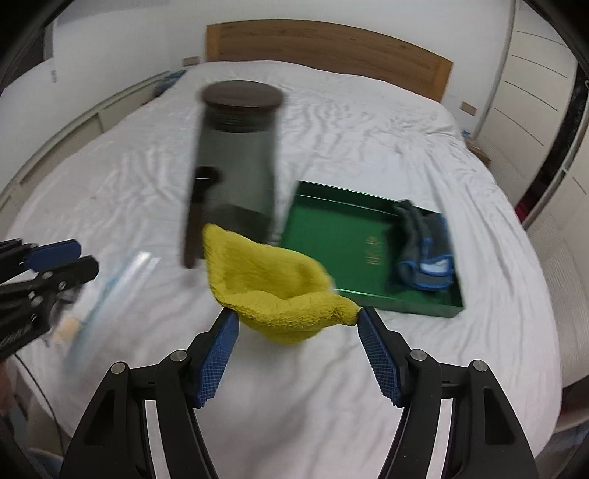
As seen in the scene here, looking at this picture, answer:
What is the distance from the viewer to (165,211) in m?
0.358

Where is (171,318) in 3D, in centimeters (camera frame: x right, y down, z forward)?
(-16.2, 8.4, 25.1)

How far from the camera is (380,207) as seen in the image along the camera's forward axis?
1.319 ft

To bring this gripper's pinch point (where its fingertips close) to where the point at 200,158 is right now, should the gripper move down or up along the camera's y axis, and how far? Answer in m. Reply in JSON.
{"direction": "up", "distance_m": 0.128}

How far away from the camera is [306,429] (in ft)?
0.635

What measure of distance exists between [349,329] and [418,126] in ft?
3.180

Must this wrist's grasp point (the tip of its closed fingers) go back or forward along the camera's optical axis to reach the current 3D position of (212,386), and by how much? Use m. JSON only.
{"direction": "back", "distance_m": 0.059}

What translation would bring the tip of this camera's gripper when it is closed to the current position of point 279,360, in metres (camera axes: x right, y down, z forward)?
(-0.023, 0.087, 0.112)

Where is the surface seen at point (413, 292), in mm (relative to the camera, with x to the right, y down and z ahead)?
(176, 60, 315)

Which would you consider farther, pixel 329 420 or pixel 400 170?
pixel 400 170

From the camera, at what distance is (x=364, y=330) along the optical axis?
103mm

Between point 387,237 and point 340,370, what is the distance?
0.798ft

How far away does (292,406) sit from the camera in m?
0.209

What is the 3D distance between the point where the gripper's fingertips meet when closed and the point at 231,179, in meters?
0.156

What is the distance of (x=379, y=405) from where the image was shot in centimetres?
21.2

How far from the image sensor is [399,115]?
0.824 m

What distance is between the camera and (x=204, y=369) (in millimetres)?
68

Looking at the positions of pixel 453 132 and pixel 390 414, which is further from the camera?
pixel 453 132

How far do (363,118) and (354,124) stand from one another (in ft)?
0.364

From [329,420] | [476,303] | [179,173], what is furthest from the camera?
[179,173]

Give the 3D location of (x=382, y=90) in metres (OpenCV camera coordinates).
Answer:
(0.433, -0.836, 0.900)

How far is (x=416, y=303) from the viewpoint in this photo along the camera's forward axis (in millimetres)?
266

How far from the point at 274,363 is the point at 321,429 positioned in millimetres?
96

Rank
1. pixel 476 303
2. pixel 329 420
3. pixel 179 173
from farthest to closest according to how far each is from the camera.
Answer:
pixel 179 173 → pixel 476 303 → pixel 329 420

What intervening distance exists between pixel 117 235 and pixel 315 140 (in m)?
0.521

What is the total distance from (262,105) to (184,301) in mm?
247

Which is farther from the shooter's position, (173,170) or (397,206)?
(173,170)
